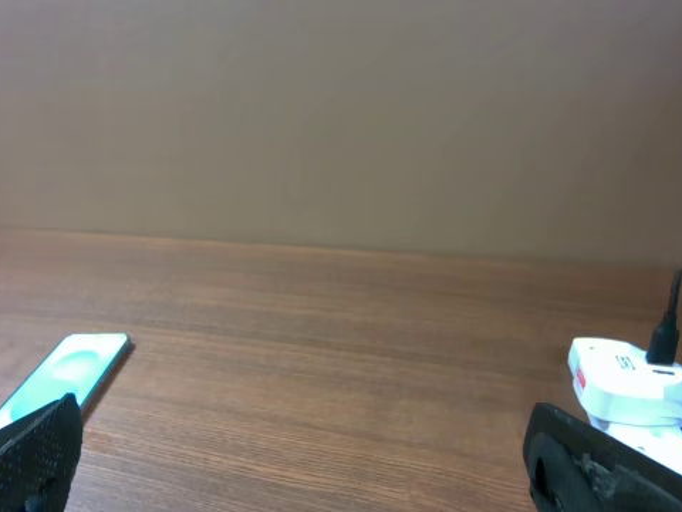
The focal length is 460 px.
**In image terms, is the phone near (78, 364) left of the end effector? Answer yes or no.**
yes

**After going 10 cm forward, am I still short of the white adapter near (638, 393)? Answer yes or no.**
yes

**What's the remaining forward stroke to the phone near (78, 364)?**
Around 0.261 m to go.

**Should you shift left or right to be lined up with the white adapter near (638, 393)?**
I'd say right.

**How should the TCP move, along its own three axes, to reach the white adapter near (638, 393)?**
Shift 0.212 m to the right, 0.129 m down and 0.157 m forward.

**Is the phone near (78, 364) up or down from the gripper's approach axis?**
In the end effector's frame, the vertical direction toward the phone near (78, 364) is down.

